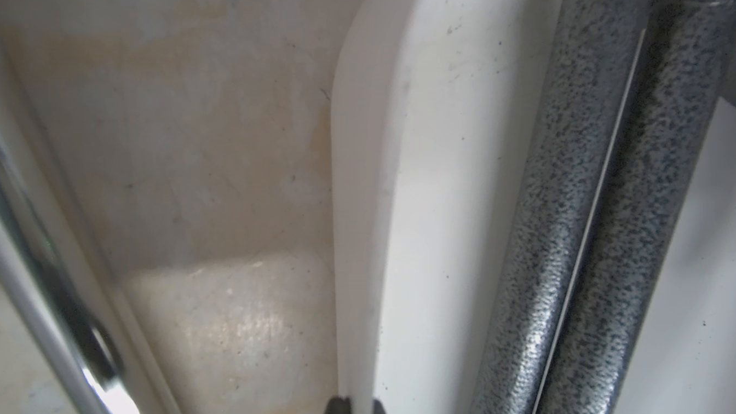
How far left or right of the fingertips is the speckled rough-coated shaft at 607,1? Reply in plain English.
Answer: 0.065 m right to line up with the speckled rough-coated shaft at 607,1.
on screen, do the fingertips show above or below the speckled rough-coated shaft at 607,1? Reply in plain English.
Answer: In the photo, the fingertips are below the speckled rough-coated shaft at 607,1.
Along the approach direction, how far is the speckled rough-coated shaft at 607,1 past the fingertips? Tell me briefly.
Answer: About 0.036 m.
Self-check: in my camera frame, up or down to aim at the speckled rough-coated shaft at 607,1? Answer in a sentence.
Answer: Go up to aim at the speckled rough-coated shaft at 607,1.
